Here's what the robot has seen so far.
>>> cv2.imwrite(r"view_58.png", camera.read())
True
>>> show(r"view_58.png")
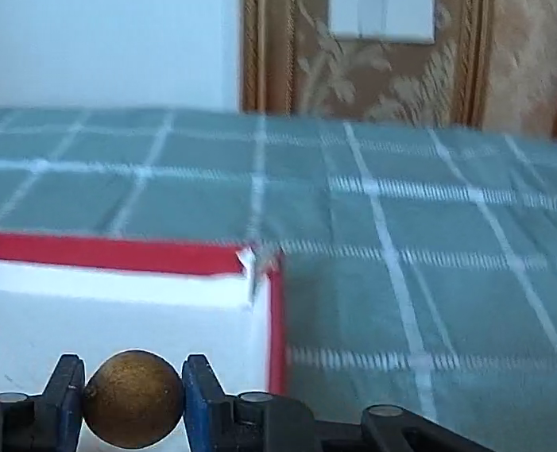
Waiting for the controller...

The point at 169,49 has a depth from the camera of 85.8 centimetres.
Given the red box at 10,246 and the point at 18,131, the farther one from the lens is the point at 18,131.
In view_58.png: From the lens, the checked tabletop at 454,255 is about 38.5 centimetres away.
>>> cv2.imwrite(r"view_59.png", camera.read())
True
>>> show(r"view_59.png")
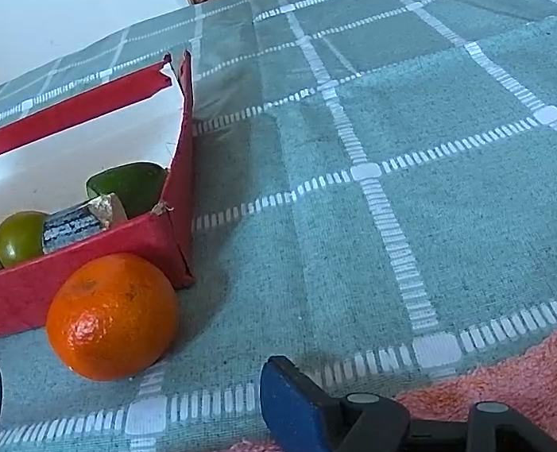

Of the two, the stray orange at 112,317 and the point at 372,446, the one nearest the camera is the point at 372,446.
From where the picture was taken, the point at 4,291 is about 21.4 centimetres away.
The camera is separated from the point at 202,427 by 16.6 centimetres.
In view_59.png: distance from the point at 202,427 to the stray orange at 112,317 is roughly 4.5 centimetres
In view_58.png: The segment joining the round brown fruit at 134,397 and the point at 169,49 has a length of 80.9 centimetres.
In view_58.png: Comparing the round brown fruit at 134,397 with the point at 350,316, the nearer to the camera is the round brown fruit at 134,397.
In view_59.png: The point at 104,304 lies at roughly 18.0 centimetres from the camera.
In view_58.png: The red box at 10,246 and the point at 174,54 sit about 63.0 centimetres from each other.
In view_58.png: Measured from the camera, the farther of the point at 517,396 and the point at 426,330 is the point at 426,330.
